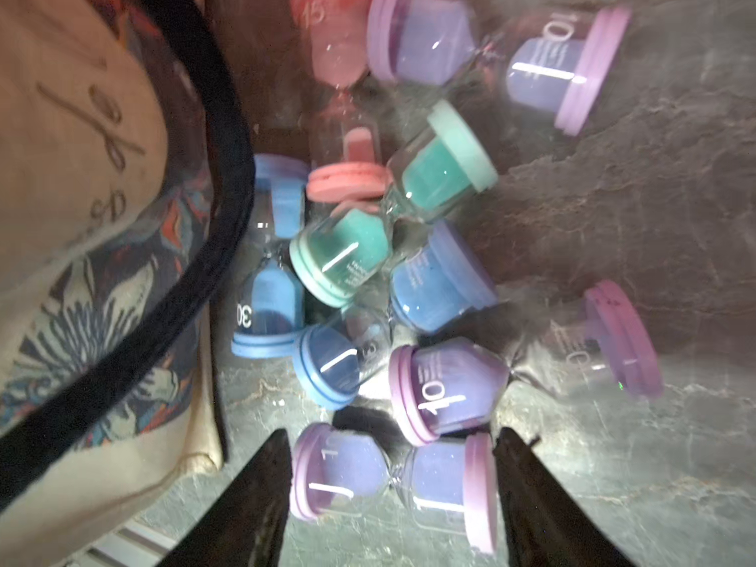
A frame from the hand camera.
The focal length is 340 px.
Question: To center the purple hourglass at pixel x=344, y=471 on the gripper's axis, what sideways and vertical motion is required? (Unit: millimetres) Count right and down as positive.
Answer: -23, 78

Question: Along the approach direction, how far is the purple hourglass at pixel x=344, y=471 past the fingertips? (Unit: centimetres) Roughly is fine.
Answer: 5

